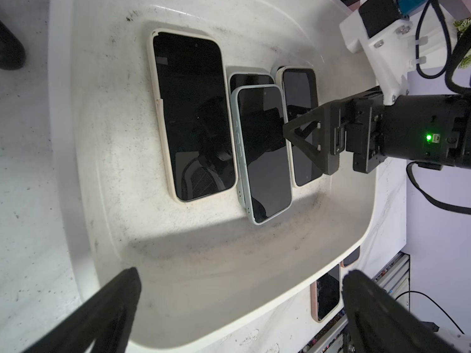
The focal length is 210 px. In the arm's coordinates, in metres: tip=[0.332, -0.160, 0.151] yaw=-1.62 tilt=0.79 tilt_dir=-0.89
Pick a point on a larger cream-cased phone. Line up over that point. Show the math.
Larger cream-cased phone: pixel (192, 116)
Where the gripper would land: (159, 221)
Offset right in the image ≈ 0.026 m
Offset up in the image ≈ 0.095 m
Image right, in the arm's axes = (cos(yaw), sin(yaw)) = (cos(-1.62), sin(-1.62)) = (-0.049, -0.999)
Image up, in the arm's axes = (-sin(yaw), cos(yaw)) = (0.999, -0.049)
Move = offset right · image right + offset up · image up = 0.026 · (-0.049, -0.999) + 0.095 · (0.999, -0.049) = (0.094, -0.031) m
Goal = tip + move = (0.332, -0.160) + (0.094, -0.031) = (0.426, -0.191) m
Distance to move = √(0.094² + (-0.031)²) = 0.099 m
Lined up before moving (within 0.02 m)? 0.099 ≥ 0.02, so no
